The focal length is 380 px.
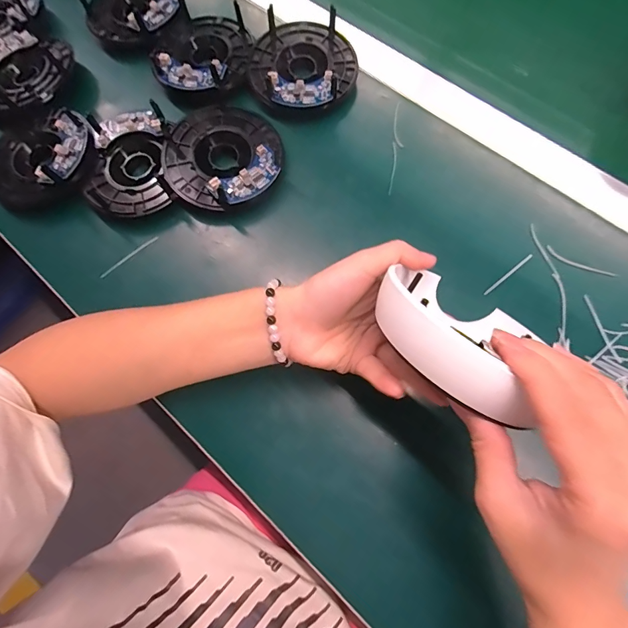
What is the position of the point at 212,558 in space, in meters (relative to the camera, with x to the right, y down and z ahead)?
(-0.095, 0.229, 0.357)

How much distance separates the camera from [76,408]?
0.260 m

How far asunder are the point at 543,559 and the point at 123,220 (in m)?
0.357

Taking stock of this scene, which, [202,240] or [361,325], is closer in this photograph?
[361,325]

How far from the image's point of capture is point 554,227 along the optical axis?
31.3 centimetres

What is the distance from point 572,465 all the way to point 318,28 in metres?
0.418

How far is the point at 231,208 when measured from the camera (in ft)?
1.080

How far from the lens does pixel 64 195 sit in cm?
33.7

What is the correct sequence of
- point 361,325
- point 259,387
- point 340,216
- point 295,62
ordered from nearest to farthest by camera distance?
point 361,325 < point 259,387 < point 340,216 < point 295,62

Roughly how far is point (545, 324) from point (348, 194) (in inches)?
7.38

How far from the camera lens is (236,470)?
0.890 ft

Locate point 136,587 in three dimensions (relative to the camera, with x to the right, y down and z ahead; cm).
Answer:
(-12.9, 19.9, 27.8)

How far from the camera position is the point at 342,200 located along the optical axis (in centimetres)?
32.8

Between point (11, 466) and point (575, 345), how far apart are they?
377 millimetres

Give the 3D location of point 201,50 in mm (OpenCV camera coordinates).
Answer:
(-112, -263, 381)

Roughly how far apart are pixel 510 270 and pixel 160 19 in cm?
41.7

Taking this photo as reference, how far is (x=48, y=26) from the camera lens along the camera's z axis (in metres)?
0.417

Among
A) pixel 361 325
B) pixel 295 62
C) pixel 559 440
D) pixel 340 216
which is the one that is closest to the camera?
pixel 559 440

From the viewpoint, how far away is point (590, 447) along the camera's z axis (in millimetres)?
140

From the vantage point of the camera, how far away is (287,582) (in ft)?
1.145

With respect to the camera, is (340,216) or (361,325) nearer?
(361,325)

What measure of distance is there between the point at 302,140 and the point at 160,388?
247 mm

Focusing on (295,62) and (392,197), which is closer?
(392,197)
